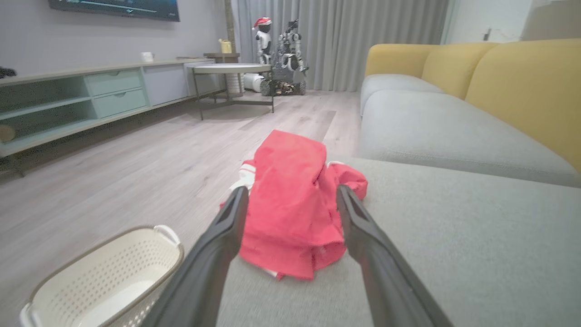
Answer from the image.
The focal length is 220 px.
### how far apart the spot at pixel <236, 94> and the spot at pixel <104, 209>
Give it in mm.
Around 2527 millimeters, point to point.

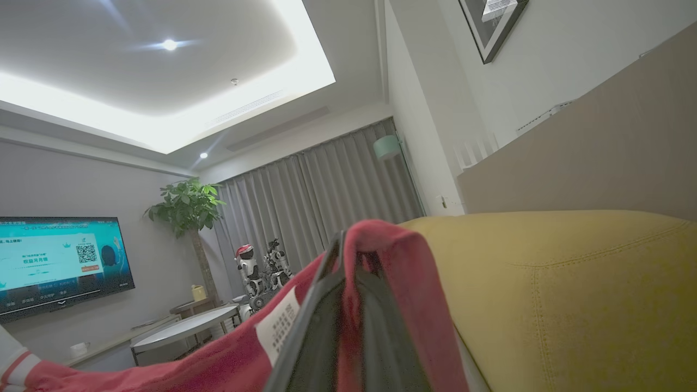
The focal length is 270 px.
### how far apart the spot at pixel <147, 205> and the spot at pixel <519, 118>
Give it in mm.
Around 3590 millimeters, point to point.

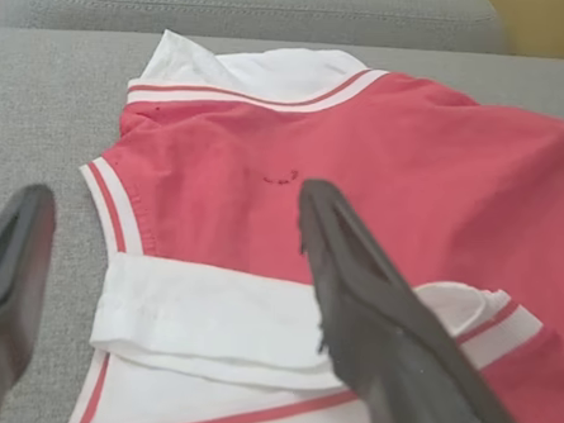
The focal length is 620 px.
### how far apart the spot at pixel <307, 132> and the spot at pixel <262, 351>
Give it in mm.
Around 157 millimeters, point to point.

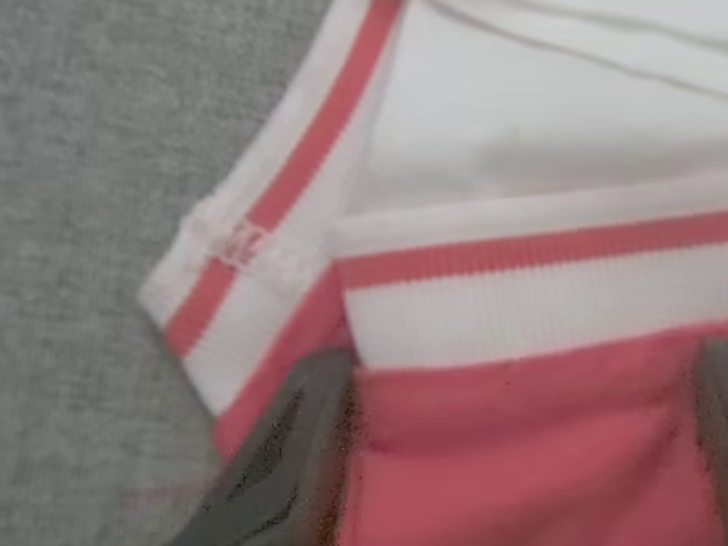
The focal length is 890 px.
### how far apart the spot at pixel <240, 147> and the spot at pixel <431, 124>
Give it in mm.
Around 23 millimeters, point to point.

